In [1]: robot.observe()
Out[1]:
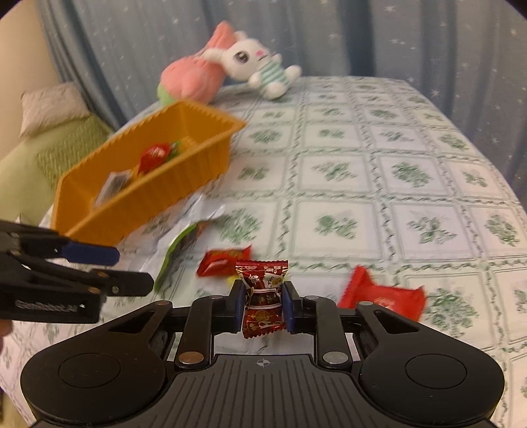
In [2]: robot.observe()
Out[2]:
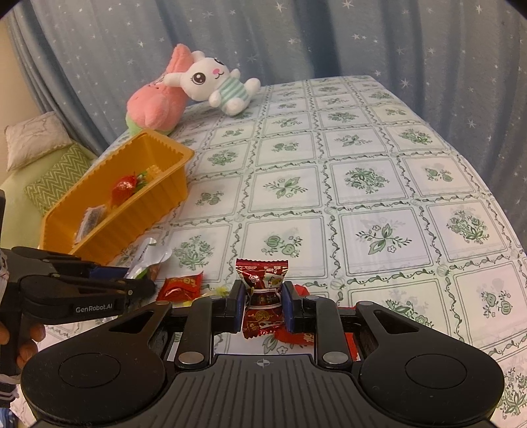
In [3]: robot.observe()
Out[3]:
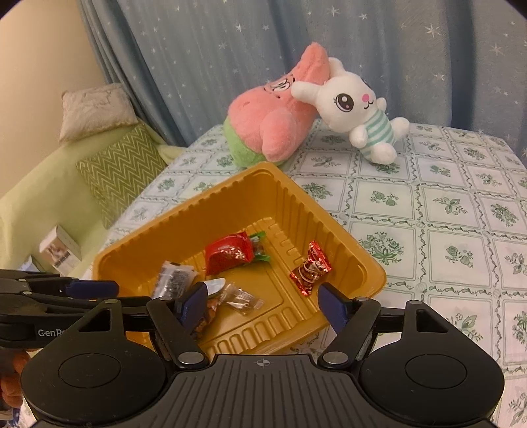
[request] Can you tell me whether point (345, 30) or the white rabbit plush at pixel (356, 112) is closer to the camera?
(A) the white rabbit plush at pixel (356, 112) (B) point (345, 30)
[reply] A
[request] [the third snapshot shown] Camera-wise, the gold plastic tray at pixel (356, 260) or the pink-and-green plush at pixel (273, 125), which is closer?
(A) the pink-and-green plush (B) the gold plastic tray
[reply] B
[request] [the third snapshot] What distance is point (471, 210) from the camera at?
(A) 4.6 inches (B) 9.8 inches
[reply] B
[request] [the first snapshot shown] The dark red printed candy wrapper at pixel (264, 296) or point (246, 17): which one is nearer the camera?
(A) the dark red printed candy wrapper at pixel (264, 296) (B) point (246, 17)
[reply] A
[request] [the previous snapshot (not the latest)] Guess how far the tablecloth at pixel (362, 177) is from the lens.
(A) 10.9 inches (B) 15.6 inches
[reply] A
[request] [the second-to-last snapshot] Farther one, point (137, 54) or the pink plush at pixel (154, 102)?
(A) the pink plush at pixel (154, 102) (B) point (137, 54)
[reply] B
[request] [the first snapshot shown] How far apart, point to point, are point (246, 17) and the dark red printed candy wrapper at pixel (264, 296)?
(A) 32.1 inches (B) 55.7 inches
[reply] A
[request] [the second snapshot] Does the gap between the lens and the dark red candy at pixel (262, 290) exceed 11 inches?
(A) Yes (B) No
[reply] B
